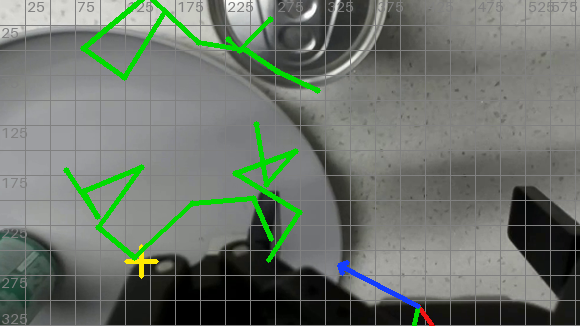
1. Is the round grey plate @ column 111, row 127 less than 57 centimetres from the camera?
Yes
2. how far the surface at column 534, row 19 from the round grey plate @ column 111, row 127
Close to 24.2 centimetres.
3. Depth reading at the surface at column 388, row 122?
Estimated at 24.8 centimetres.
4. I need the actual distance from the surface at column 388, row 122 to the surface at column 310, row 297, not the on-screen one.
Roughly 17.7 centimetres in a straight line.
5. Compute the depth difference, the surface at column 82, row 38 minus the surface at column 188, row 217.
Something like -5.1 centimetres.
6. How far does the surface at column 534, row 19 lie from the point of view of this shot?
Roughly 22.2 centimetres.
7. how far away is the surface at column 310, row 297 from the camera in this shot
Roughly 8.7 centimetres from the viewpoint.
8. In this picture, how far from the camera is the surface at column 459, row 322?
It's 8.6 centimetres away.
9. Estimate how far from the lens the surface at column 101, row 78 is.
Somewhere near 23.8 centimetres.
